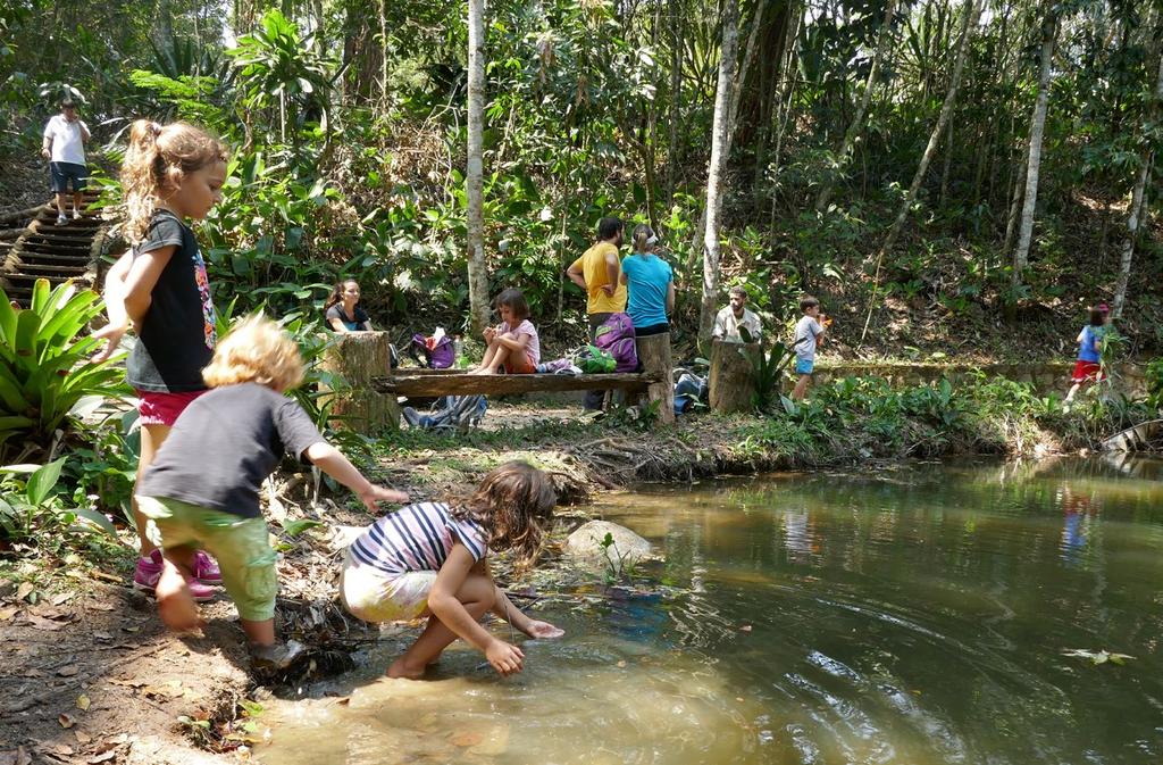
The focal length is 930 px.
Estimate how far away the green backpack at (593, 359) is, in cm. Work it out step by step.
Edge pixels: (574, 360), (615, 360)
Physical size ≈ 35.4 cm
Apparent size = 615 - 574 = 41 px
Depth = focal length * physical size / apparent size = 930 * 35.4 / 41 = 803.0 cm
